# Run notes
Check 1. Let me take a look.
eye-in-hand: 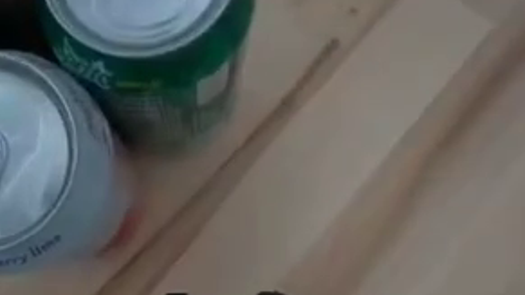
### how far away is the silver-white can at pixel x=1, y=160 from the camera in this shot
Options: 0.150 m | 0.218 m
0.150 m

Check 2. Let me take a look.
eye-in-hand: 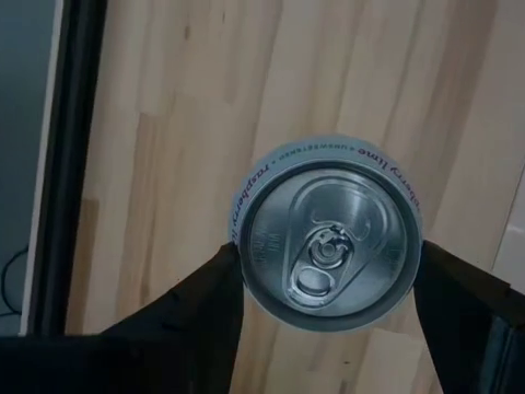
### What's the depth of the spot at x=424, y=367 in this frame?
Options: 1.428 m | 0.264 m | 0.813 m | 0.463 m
0.264 m

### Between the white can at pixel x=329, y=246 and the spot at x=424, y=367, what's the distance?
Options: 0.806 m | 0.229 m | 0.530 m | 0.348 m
0.229 m

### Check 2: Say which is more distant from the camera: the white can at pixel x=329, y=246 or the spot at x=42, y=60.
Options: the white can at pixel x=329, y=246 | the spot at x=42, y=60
the spot at x=42, y=60

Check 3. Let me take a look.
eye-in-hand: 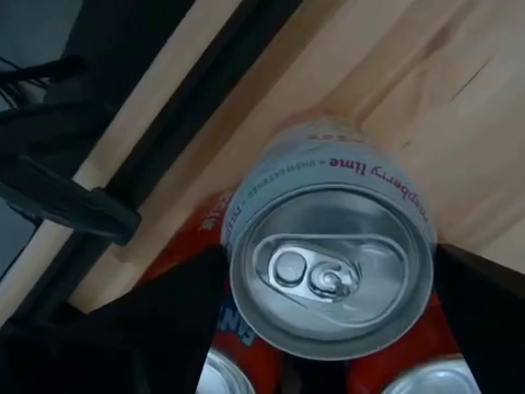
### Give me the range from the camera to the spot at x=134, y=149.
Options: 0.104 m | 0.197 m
0.197 m

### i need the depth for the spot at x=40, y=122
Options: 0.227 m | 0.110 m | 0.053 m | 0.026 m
0.227 m

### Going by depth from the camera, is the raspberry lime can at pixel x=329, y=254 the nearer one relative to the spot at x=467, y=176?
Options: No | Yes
Yes

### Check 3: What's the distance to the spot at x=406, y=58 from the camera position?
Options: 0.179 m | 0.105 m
0.179 m

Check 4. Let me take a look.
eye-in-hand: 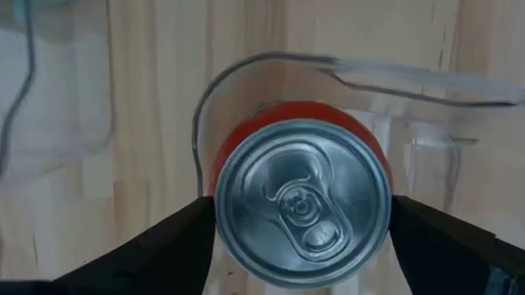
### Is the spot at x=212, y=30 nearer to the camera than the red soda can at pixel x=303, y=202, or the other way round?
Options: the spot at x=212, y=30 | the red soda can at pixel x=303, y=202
the red soda can at pixel x=303, y=202

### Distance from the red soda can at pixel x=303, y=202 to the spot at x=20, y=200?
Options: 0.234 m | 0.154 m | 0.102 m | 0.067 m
0.234 m

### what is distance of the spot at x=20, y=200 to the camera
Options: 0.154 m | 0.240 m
0.240 m

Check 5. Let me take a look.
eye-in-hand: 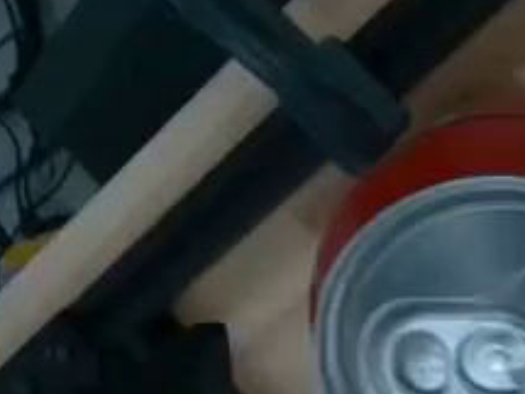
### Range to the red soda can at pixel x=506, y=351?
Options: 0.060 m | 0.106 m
0.106 m

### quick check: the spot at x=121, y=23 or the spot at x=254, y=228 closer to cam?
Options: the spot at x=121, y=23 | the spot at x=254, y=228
the spot at x=254, y=228

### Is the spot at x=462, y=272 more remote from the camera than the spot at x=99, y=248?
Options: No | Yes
No

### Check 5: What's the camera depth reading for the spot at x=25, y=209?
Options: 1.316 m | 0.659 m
1.316 m

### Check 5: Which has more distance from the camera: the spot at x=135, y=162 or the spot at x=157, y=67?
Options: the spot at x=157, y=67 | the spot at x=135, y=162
the spot at x=157, y=67

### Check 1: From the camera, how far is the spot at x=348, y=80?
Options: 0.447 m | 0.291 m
0.291 m

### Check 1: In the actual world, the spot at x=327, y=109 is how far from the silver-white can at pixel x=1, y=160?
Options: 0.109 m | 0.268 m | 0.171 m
0.171 m

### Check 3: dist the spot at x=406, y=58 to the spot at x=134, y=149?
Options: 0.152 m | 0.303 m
0.152 m

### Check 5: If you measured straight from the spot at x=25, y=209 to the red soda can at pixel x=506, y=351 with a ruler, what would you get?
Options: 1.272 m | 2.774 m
1.272 m

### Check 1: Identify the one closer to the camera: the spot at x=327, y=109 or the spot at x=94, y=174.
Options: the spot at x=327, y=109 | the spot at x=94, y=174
the spot at x=94, y=174

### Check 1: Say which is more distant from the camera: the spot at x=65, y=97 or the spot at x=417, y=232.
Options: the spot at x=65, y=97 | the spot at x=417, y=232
the spot at x=417, y=232

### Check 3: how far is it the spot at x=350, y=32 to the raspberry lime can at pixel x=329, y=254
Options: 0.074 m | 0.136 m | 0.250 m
0.136 m

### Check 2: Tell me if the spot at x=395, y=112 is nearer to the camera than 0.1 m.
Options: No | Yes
No

